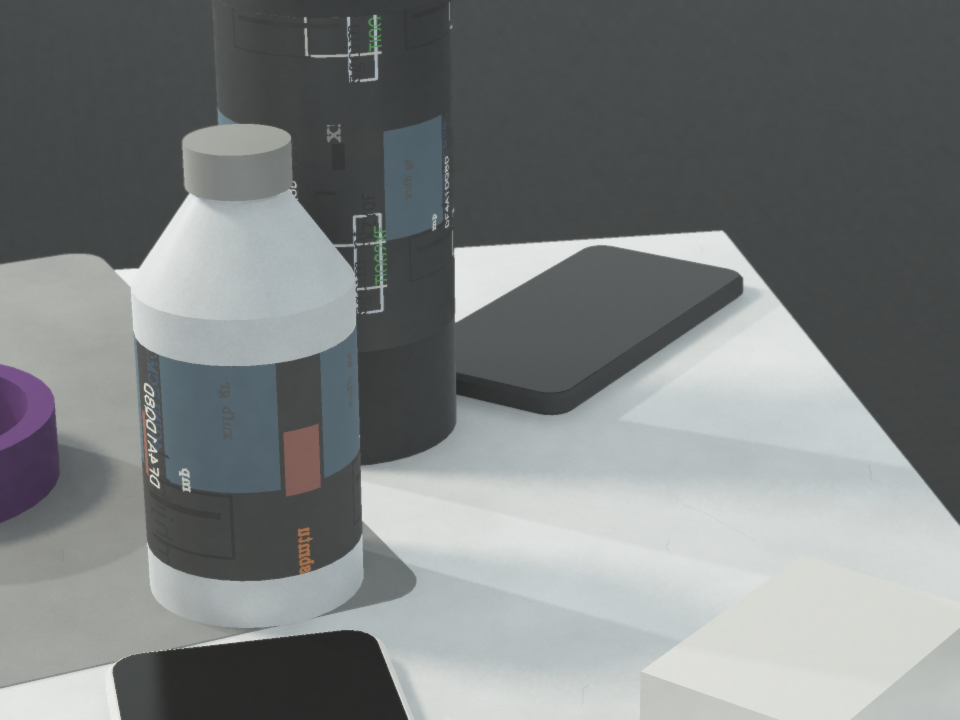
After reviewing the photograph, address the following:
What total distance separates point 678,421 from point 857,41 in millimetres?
3105

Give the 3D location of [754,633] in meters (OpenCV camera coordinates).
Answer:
(0.068, 0.068, 0.615)

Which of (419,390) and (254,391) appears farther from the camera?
(419,390)

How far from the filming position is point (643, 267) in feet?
3.148

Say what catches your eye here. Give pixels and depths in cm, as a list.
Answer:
- phone (583,326): 90.2 cm

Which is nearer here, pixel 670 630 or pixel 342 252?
pixel 670 630

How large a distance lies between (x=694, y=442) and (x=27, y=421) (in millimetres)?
219

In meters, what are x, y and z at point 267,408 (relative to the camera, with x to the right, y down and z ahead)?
(-0.059, 0.013, 0.681)

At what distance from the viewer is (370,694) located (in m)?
0.655

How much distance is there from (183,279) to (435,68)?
0.458 ft

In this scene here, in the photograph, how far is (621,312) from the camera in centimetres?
91.5

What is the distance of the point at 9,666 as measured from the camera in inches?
27.02

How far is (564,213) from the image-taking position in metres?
3.097

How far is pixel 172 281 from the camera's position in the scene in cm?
67.8

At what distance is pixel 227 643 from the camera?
68.2 centimetres

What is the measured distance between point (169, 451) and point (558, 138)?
8.947ft

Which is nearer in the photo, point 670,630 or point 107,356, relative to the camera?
point 670,630

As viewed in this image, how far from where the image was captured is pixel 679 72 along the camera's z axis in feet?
12.138
